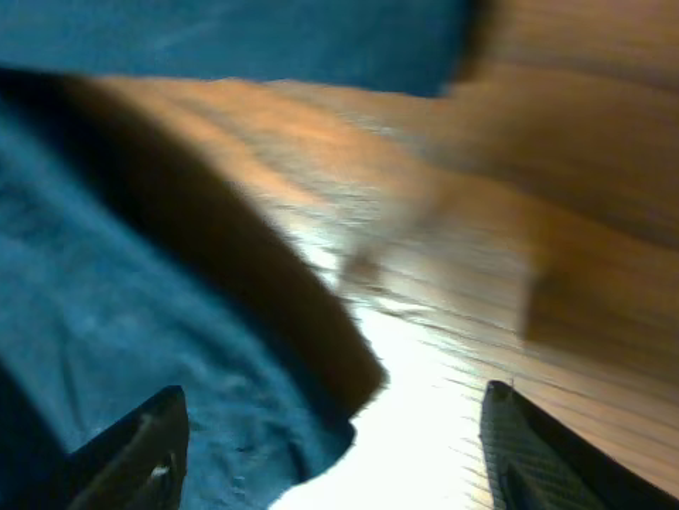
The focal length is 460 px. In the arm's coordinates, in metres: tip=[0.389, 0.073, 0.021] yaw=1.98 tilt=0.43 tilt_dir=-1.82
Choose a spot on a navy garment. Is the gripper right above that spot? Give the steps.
Navy garment: pixel (47, 318)
Where the gripper would land: (373, 361)
Error right in the image: about -0.126 m
Error up in the image: about -0.003 m
Image right, in the arm's axes = (cos(yaw), sin(yaw)) = (cos(1.98), sin(1.98)) = (-0.398, 0.917)
Image up, in the arm's axes = (-sin(yaw), cos(yaw)) = (-0.917, -0.398)
Move = error right * image right + error up * image up = -0.126 * (-0.398, 0.917) + (-0.003) * (-0.917, -0.398) = (0.053, -0.114) m
New position = tip + move = (0.389, 0.073) + (0.053, -0.114) = (0.442, -0.041) m
Distance to move = sqrt(0.053^2 + (-0.114)^2) = 0.126 m
Lined up (within 0.02 m)? 0.126 >= 0.02, so no
